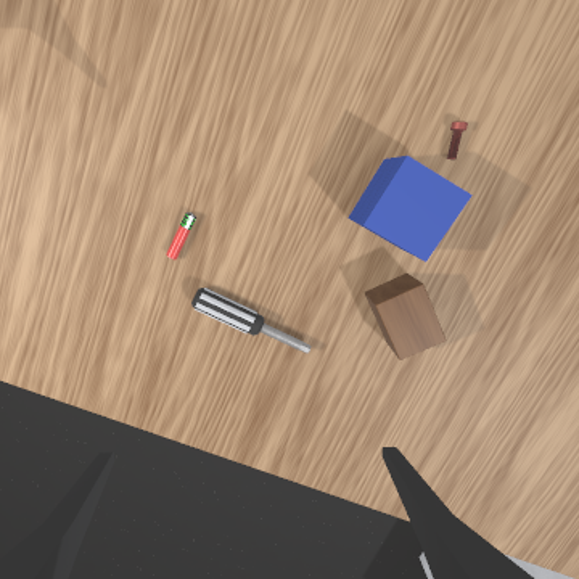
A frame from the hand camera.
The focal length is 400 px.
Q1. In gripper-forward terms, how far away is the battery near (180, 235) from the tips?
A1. Still 23.6 centimetres.

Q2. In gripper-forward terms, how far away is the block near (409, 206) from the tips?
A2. Still 18.0 centimetres.

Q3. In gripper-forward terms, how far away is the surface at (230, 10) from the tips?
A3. Still 24.3 centimetres.

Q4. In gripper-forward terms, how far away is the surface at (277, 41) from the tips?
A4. Still 24.1 centimetres.

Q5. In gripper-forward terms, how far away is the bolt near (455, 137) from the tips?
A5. Still 22.6 centimetres.

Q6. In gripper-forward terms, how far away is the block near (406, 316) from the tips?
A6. Still 19.7 centimetres.

